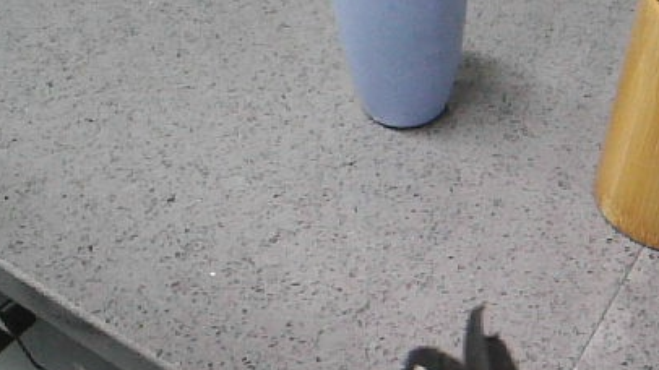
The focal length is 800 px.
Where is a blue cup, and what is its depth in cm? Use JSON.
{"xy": [401, 31], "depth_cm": 41.3}
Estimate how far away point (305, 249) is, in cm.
41.4
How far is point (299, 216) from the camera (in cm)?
43.0
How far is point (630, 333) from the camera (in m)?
0.381
